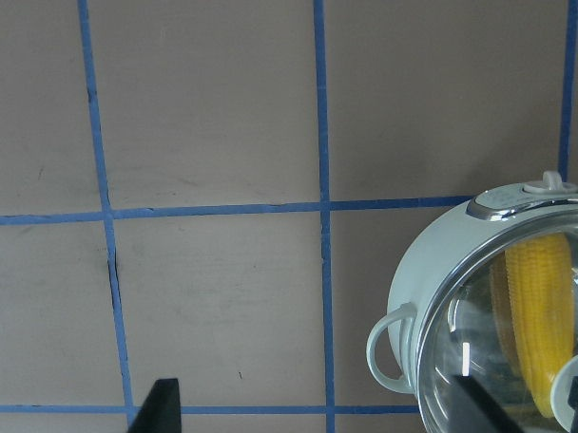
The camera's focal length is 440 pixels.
Query: Which is nearer to the fingertips of the gripper, the corn near x=538, y=263 or the lid near x=498, y=327?
Result: The closer one is the corn.
